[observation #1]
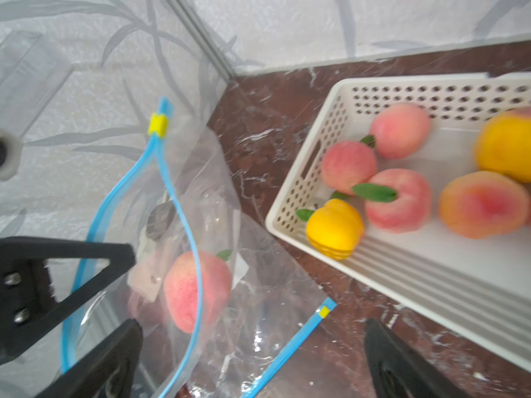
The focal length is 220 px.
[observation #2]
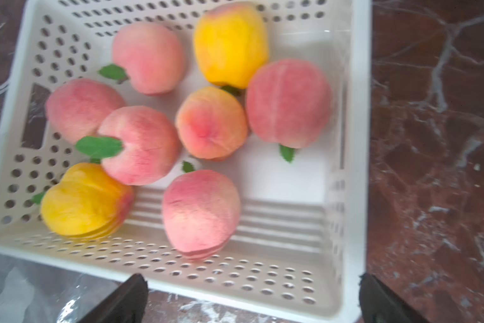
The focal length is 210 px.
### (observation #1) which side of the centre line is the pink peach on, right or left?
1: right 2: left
1

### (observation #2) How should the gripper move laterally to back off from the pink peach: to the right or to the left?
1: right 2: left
1

